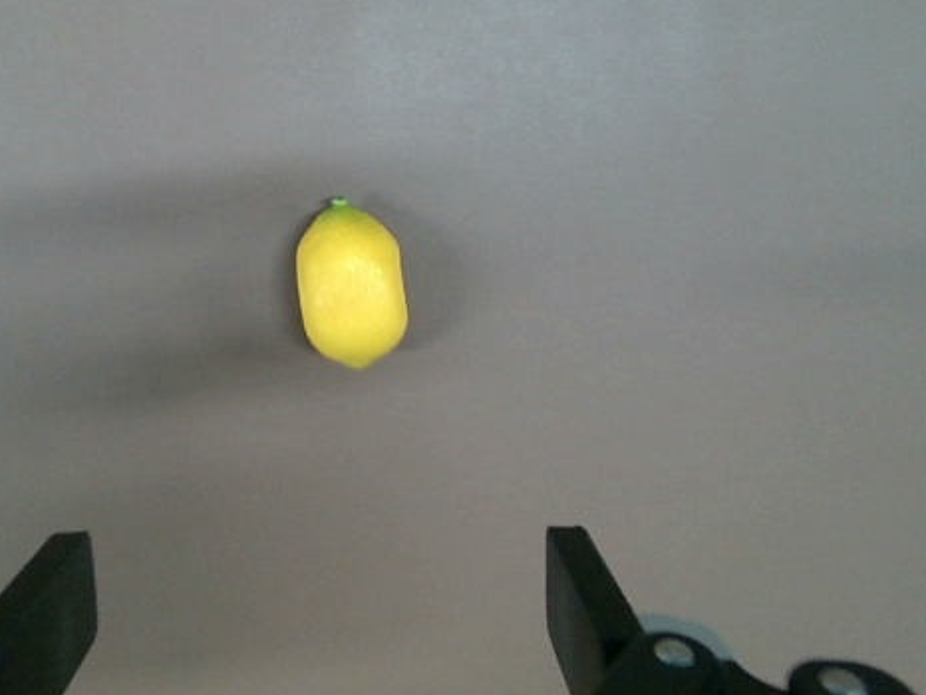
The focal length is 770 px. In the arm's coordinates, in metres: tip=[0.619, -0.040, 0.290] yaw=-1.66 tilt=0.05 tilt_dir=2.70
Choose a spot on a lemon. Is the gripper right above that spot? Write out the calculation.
Lemon: pixel (352, 294)
Where the gripper would land: (355, 296)
Error right in the picture ≈ -0.002 m
Error up in the picture ≈ 0.001 m
Picture right, in the arm's axes = (cos(yaw), sin(yaw)) = (cos(-1.66), sin(-1.66)) = (-0.089, -0.996)
Picture up, in the arm's axes = (-sin(yaw), cos(yaw)) = (0.996, -0.089)
Move = error right × picture right + error up × picture up = -0.002 × (-0.089, -0.996) + 0.001 × (0.996, -0.089) = (0.001, 0.002) m
Target = tip + move = (0.619, -0.040) + (0.001, 0.002) = (0.620, -0.038) m
Length of the move = √(0.001² + 0.002²) = 0.002 m
Lined up (within 0.02 m)? 0.002 < 0.02, so yes
